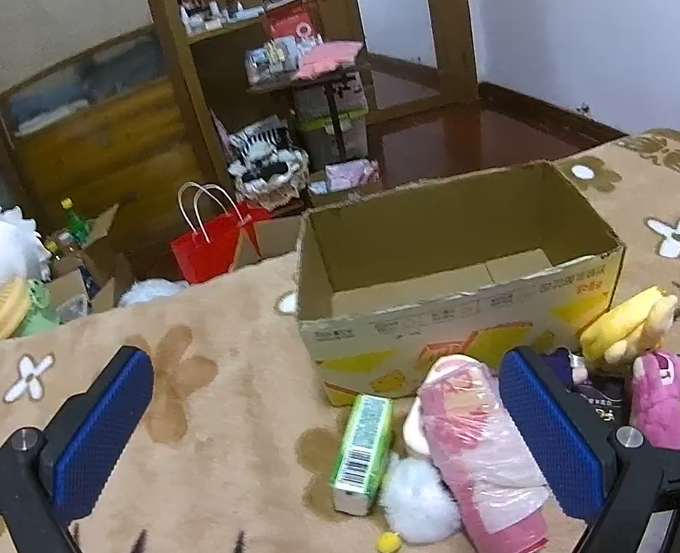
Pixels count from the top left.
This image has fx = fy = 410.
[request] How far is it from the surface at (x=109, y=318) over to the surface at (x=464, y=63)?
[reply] 219.4 centimetres
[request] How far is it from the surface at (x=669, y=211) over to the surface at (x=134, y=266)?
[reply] 155.3 centimetres
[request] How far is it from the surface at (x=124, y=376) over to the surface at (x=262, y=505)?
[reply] 24.4 centimetres
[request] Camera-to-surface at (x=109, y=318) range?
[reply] 47.6 centimetres
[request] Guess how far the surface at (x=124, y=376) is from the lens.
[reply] 8.8 centimetres
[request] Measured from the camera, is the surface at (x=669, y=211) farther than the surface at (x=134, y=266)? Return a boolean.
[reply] false
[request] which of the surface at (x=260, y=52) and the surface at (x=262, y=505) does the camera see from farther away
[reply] the surface at (x=260, y=52)
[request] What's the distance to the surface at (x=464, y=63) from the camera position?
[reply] 199.3 centimetres
